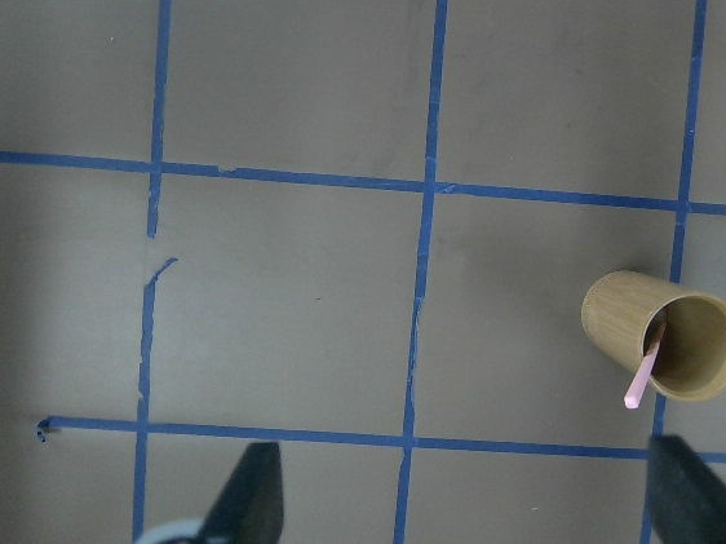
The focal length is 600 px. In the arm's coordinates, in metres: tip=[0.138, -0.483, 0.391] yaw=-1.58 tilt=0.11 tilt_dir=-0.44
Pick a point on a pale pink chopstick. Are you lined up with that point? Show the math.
Pale pink chopstick: pixel (633, 396)
Spot straight below the gripper: (410, 294)
Gap right in the picture ≈ 0.123 m
Gap up in the picture ≈ -0.041 m
Picture right, in the arm's axes = (cos(yaw), sin(yaw)) = (cos(-1.58), sin(-1.58)) = (-0.009, -1.000)
Picture up, in the arm's axes = (-sin(yaw), cos(yaw)) = (1.000, -0.009)
Move = gap right × picture right + gap up × picture up = 0.123 × (-0.009, -1.000) + (-0.041) × (1.000, -0.009) = (-0.042, -0.123) m
New position = tip + move = (0.138, -0.483) + (-0.042, -0.123) = (0.096, -0.606) m
Length of the move = √((-0.042)² + (-0.123)²) = 0.130 m
Lined up (within 0.02 m)? 0.130 ≥ 0.02, so no
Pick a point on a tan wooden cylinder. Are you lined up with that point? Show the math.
Tan wooden cylinder: pixel (704, 340)
Spot straight below the gripper: (410, 294)
Gap right in the picture ≈ 0.230 m
Gap up in the picture ≈ -0.033 m
Picture right, in the arm's axes = (cos(yaw), sin(yaw)) = (cos(-1.58), sin(-1.58)) = (-0.009, -1.000)
Picture up, in the arm's axes = (-sin(yaw), cos(yaw)) = (1.000, -0.009)
Move = gap right × picture right + gap up × picture up = 0.230 × (-0.009, -1.000) + (-0.033) × (1.000, -0.009) = (-0.035, -0.230) m
New position = tip + move = (0.138, -0.483) + (-0.035, -0.230) = (0.103, -0.713) m
Length of the move = √((-0.035)² + (-0.230)²) = 0.233 m
Lined up (within 0.02 m)? 0.233 ≥ 0.02, so no
